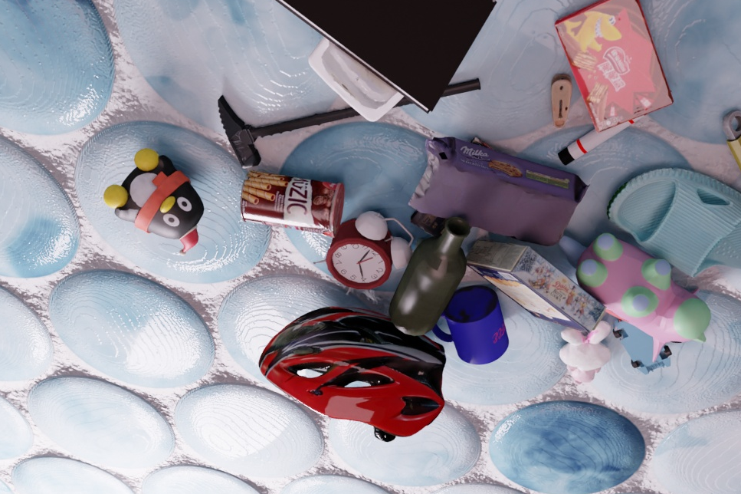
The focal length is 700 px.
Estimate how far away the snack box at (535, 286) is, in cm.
92.2
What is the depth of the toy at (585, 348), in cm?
105.5
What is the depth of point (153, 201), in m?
0.868
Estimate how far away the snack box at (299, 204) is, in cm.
91.3
